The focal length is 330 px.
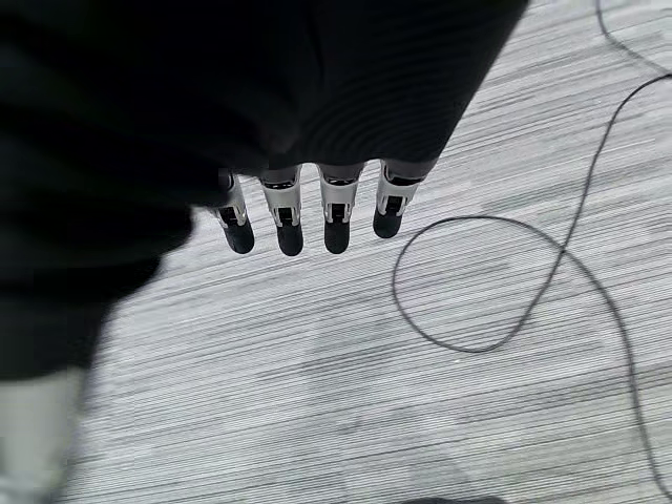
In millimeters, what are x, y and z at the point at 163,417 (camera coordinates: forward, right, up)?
(734, -346, -330)

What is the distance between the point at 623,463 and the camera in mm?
512

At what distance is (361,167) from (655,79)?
1010 mm

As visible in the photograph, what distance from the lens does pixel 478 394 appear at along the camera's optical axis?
23.65 inches

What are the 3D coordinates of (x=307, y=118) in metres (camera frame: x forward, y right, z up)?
(0.082, -0.003, 0.037)

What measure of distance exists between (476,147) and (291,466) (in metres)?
0.79

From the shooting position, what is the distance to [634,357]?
55.8cm

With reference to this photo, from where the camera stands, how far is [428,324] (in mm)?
659

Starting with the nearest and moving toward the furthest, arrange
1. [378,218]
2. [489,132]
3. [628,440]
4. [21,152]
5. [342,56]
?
1. [342,56]
2. [21,152]
3. [378,218]
4. [628,440]
5. [489,132]

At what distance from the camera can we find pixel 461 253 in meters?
0.69

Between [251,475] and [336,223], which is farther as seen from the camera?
[251,475]

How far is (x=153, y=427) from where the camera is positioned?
733 mm

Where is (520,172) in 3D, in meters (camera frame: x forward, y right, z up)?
(0.720, 0.435, 0.207)

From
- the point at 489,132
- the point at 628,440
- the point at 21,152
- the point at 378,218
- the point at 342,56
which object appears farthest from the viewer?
the point at 489,132

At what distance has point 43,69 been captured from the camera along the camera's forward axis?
3.36 inches

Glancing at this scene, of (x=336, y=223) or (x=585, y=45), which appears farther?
(x=585, y=45)

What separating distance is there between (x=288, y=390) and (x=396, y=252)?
362 mm

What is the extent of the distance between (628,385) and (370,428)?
0.44 meters

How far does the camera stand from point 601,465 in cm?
51.7

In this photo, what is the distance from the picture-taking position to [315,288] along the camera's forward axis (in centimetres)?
71.8

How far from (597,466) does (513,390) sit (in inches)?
6.08

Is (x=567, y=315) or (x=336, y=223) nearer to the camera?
(x=336, y=223)

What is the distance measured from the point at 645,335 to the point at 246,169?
767 millimetres
